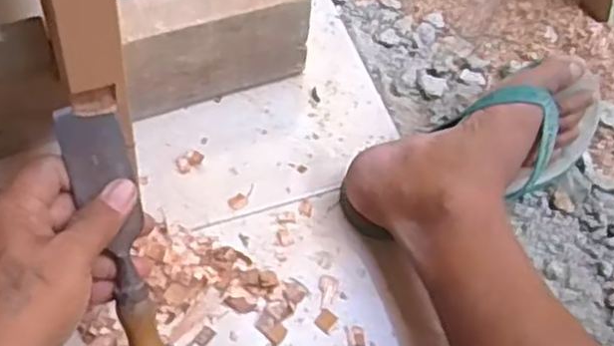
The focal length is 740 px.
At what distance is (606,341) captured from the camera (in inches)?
25.47

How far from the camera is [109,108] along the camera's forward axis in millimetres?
437

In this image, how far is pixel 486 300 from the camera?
53.8cm

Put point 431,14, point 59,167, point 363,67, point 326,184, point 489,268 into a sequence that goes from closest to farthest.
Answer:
point 59,167 → point 489,268 → point 326,184 → point 363,67 → point 431,14

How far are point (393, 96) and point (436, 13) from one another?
5.84 inches

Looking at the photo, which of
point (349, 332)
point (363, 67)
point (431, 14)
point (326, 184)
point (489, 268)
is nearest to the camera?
point (489, 268)

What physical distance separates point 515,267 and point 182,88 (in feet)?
1.15

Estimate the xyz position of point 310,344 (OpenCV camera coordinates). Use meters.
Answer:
(0.003, 0.145, 0.630)

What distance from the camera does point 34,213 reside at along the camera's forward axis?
407 mm

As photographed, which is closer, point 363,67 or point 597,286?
point 597,286

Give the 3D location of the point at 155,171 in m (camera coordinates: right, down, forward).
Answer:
(-0.144, -0.002, 0.698)

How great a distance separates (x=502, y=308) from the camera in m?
0.53

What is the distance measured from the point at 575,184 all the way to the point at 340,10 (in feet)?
1.04

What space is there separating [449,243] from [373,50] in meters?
0.31

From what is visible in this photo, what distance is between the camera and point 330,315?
64.3cm

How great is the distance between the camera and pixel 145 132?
72.0cm

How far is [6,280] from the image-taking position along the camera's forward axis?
37.5cm

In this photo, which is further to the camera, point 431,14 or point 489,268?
point 431,14

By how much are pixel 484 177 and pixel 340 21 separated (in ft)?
0.95

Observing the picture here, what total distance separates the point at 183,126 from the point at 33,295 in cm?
37.3

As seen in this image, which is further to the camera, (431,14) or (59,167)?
(431,14)

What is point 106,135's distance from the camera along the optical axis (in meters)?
0.44

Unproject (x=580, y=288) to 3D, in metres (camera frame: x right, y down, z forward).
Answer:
(0.245, 0.103, 0.677)
